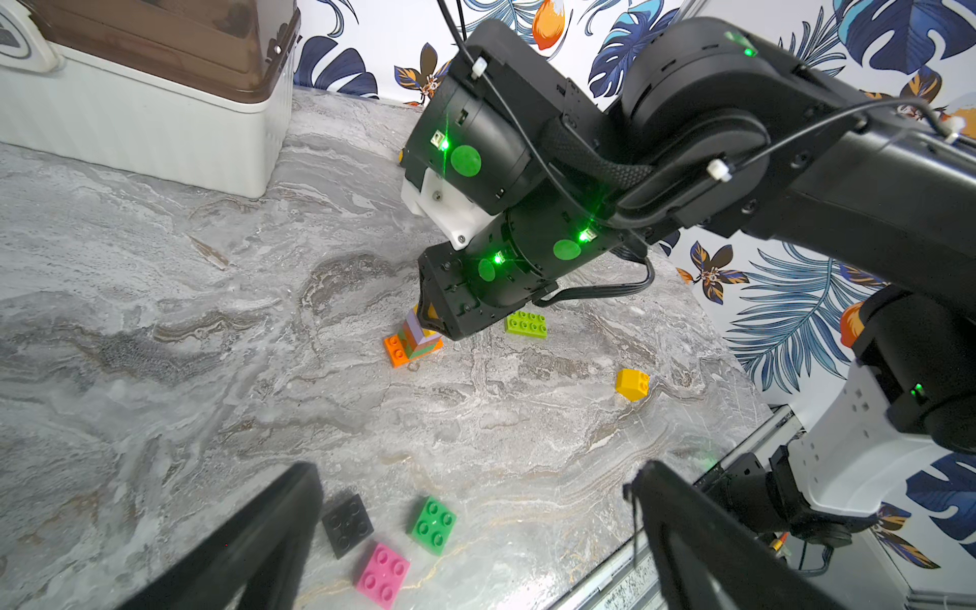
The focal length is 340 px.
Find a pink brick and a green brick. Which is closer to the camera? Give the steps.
Pink brick: at (381, 581), depth ≈ 27.4 cm
Green brick: at (435, 522), depth ≈ 30.8 cm
Depths: 27.4 < 30.8
Closer: pink brick
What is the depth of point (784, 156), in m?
0.155
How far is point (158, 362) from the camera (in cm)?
29.6
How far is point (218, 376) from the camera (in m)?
0.309
